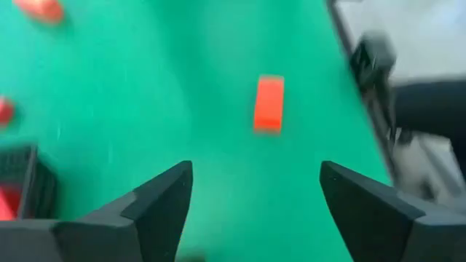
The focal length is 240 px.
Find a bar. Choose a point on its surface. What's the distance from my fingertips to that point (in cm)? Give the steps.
Where the fingertips would meet: at (256, 174), depth ≈ 11.0 cm
Bar: at (269, 103), depth ≈ 28.2 cm
Ahead = object depth − fingertip depth = 28.2 − 11.0 = 17.2 cm
Right of the fingertips ≈ 3.1 cm
Down from the fingertips ≈ -5.4 cm
Distance = √(ahead² + right² + down²) = √(17.2² + 3.1² + (-5.4)²) = 18.3 cm
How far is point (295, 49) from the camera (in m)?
0.347
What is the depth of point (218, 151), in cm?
28.6
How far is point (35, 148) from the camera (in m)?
0.225
